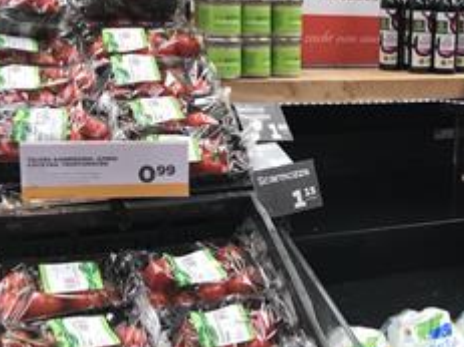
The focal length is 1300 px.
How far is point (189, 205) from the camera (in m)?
1.90
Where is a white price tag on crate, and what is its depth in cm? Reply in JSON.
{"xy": [105, 169], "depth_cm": 179.1}
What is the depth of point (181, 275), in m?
1.83
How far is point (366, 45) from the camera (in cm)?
240.1
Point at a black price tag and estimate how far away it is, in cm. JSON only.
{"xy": [288, 189], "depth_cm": 197.0}
